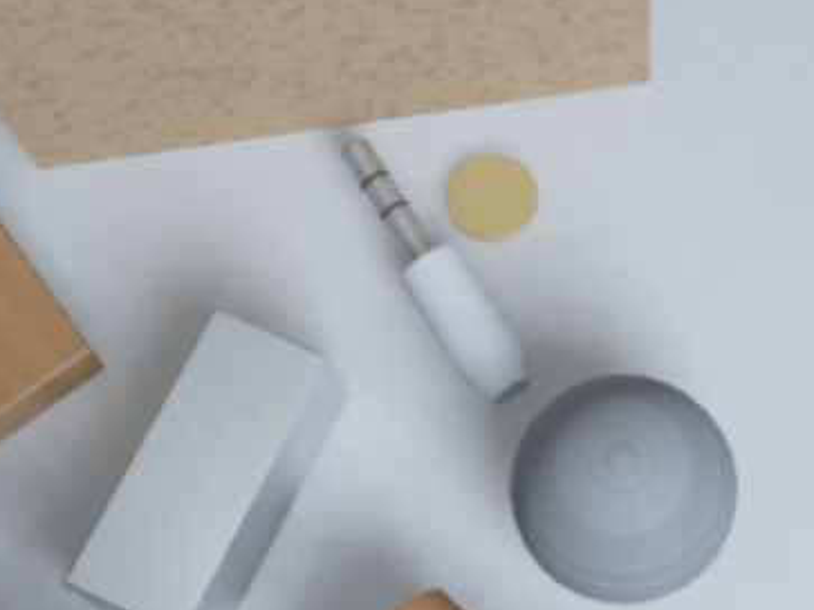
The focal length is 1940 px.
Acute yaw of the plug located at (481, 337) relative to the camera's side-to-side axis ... 60°
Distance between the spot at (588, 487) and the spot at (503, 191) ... 79 millimetres
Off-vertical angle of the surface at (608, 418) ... 66°
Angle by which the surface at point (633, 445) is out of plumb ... 81°
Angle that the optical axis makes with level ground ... 70°
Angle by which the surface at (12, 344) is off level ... 0°
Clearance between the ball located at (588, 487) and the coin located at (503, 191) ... 42 millimetres
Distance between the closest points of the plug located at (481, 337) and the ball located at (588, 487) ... 12 millimetres
